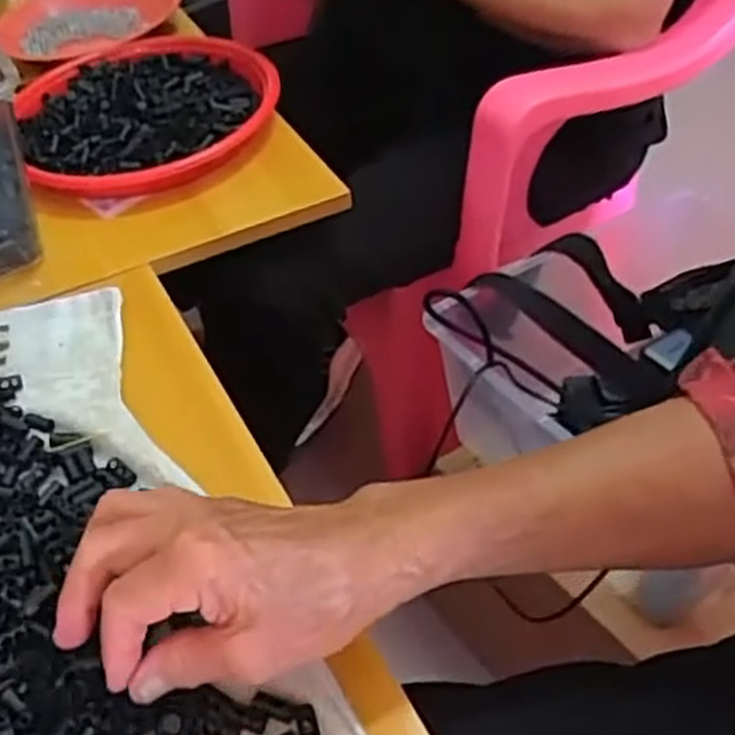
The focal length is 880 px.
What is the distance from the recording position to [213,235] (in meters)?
0.64

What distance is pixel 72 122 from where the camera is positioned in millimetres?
727

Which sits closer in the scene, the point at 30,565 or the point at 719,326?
the point at 30,565

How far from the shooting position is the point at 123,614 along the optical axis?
34.6 centimetres

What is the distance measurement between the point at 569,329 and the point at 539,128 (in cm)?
17.1

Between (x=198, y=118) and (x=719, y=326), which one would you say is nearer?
(x=198, y=118)

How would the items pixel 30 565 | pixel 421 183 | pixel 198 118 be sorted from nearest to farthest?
pixel 30 565
pixel 198 118
pixel 421 183

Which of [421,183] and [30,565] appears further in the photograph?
[421,183]

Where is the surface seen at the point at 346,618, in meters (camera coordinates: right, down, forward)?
(-0.010, 0.099, 0.349)

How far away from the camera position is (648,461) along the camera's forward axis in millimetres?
400

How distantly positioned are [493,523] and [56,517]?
226 mm

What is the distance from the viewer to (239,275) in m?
0.67

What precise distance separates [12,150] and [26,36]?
37.6cm

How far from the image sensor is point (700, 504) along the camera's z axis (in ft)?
1.31

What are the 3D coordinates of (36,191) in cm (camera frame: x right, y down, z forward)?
(-26.1, -13.8, 66.6)

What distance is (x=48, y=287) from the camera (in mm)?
632

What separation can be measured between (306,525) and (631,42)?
632 mm

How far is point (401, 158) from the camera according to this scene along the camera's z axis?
0.83 meters

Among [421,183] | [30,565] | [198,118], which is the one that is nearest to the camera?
[30,565]

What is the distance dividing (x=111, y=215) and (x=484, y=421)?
386 millimetres

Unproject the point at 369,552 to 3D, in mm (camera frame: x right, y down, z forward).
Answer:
(-1, 74, 354)

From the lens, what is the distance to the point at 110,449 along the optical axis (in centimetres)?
48.7

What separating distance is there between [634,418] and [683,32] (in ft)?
1.72
